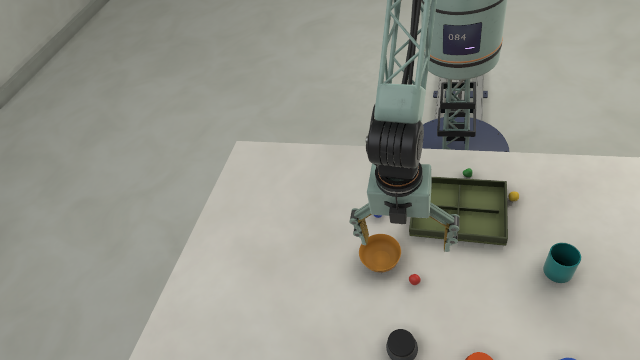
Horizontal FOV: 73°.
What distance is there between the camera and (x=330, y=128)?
276.2 cm

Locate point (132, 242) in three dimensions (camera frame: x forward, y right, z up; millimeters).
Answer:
(2480, -1074, -358)

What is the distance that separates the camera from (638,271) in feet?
3.488

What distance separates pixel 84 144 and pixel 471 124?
2.682 metres

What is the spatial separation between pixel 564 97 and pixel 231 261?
221.6 cm

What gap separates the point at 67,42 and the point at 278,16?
222.0cm

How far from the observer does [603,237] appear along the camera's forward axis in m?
1.136

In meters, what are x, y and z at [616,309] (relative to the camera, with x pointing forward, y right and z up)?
(1.018, 0.697, -0.305)

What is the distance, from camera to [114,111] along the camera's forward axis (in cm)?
337.4

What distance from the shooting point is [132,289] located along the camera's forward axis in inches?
89.48

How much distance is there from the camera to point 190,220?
2.500 m

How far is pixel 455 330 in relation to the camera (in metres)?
1.060

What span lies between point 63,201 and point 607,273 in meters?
2.959

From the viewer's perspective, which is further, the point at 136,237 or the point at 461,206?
the point at 136,237

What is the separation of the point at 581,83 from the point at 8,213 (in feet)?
12.170

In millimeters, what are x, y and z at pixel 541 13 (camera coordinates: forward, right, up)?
(3094, 1584, 1190)

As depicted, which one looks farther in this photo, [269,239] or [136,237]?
[136,237]

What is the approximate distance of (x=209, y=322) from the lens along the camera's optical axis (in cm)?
120.4

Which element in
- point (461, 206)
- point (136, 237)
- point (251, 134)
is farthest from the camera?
point (251, 134)

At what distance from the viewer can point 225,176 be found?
1559 mm

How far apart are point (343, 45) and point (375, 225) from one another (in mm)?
2345

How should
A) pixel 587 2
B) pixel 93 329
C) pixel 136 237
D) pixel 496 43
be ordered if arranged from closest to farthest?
pixel 496 43 < pixel 93 329 < pixel 136 237 < pixel 587 2
